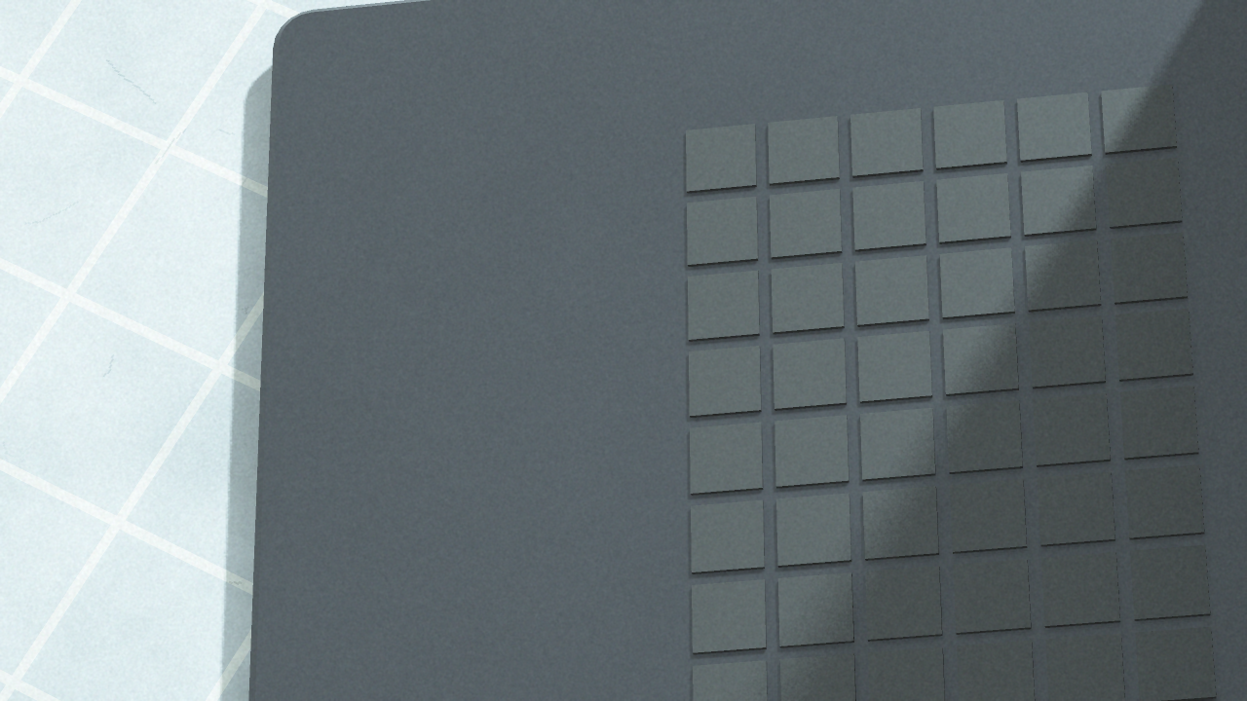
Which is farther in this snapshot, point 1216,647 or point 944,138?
point 944,138

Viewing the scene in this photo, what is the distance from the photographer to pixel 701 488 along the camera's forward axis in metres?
0.967

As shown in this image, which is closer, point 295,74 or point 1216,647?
point 1216,647

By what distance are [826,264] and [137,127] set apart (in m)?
0.177

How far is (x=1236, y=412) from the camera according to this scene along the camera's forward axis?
0.953m

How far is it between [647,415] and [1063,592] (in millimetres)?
103

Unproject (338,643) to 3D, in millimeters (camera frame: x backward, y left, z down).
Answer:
(-967, 63, 64)

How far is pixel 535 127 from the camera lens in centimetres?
101.7

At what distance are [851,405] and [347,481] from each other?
11.4 centimetres

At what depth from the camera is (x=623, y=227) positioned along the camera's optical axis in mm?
1001

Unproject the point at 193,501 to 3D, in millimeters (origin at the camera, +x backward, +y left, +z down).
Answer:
(-1003, 98, 34)

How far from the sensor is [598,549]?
0.966 meters

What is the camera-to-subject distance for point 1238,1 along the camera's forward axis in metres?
0.999

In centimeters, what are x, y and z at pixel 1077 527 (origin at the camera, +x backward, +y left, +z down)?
(-94.6, -9.8, 3.8)

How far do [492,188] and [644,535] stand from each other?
9.7 centimetres

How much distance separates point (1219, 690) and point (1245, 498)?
1.76 inches

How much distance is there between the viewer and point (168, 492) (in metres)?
1.005

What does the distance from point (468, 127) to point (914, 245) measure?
0.364 ft

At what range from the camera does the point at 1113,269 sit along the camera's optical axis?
0.973 m

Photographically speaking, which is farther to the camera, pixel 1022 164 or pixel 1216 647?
pixel 1022 164

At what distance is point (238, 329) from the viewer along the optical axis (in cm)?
102.1
